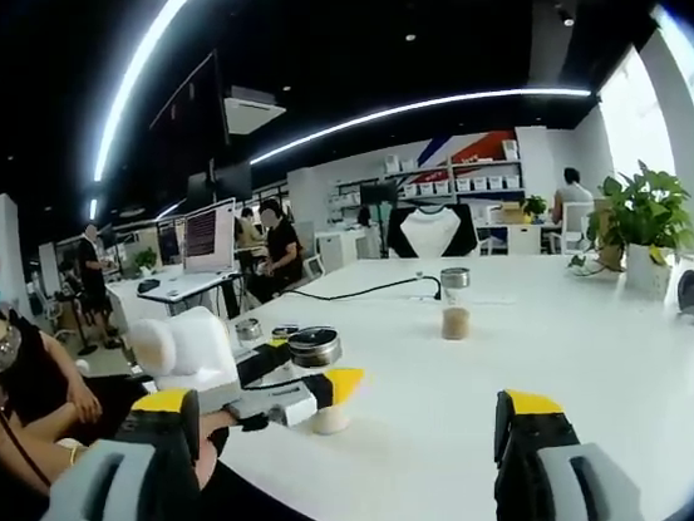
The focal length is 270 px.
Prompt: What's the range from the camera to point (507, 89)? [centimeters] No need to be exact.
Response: Around 256 cm.

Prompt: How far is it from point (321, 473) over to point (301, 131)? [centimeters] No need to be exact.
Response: They're about 492 cm apart.

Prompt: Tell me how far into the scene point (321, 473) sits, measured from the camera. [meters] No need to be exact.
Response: Around 0.20 m.

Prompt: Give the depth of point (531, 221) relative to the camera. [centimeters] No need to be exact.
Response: 241 cm, roughly.

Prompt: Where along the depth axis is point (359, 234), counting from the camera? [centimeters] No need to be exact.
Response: I'd estimate 414 cm.

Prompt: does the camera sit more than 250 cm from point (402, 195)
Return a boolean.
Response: true

